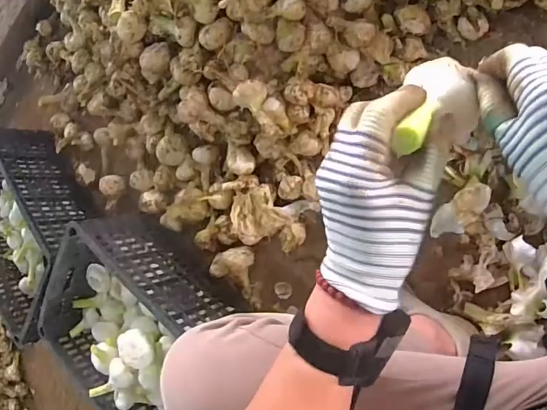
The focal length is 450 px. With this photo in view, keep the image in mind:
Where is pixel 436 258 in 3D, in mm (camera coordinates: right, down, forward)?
(265, 89, 690)

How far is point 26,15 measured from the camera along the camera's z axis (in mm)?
1075

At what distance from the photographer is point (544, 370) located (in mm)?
347

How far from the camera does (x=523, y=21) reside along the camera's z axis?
1.937 feet

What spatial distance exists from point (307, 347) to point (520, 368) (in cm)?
23.8

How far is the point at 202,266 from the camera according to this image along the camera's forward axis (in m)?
0.90

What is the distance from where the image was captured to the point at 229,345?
37.0cm

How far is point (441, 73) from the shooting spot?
294mm

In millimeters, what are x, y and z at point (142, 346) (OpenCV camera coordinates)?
(-224, 227, 684)

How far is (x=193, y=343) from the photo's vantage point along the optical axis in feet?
1.25

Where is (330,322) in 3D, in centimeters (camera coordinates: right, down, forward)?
(3.7, 8.0, 29.2)

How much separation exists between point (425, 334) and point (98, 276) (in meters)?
0.61

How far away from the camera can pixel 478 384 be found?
37.1 centimetres

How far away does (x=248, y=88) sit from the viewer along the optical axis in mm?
641
